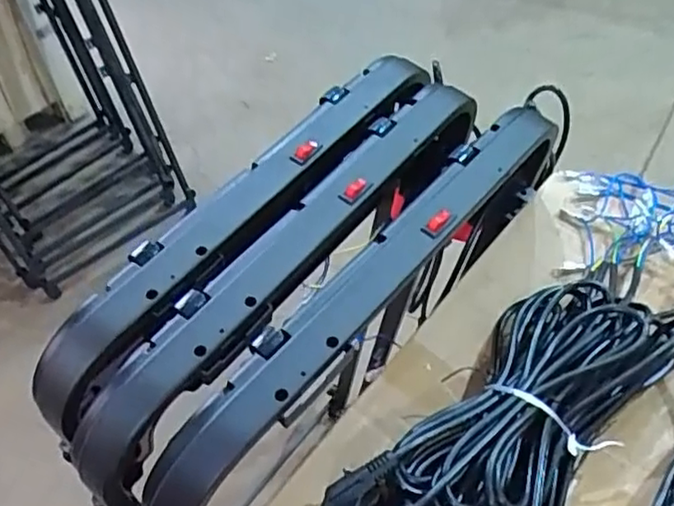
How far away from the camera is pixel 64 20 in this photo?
6.636ft

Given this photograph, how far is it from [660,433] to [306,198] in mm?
345

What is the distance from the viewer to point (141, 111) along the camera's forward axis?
6.255 ft

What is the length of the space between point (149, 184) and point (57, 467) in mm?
911

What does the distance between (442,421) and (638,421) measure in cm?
17.9

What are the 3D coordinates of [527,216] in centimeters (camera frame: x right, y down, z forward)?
(19.1, -3.7, 65.2)

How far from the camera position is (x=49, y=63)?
2177 mm

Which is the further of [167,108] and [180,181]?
[167,108]

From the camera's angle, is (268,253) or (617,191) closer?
(268,253)

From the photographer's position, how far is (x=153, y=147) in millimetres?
1995

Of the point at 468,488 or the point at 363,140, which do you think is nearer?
the point at 468,488

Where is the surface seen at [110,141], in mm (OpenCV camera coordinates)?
(-763, -377, 2196)

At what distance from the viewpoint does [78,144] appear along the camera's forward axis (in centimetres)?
225.6

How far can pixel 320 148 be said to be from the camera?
561mm

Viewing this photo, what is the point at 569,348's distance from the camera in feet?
1.704

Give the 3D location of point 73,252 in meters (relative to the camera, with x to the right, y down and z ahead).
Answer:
(-0.749, -0.001, 1.852)

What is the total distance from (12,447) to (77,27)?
123.1 cm

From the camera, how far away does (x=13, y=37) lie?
6.870ft

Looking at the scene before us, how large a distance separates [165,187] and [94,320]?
1.542 meters

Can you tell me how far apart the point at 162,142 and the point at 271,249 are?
1589 millimetres

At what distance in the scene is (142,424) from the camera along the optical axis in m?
0.437

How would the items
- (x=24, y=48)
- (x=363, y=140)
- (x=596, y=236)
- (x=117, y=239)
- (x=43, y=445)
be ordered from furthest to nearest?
(x=24, y=48)
(x=117, y=239)
(x=43, y=445)
(x=596, y=236)
(x=363, y=140)

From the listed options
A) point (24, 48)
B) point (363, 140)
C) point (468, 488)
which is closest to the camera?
point (468, 488)
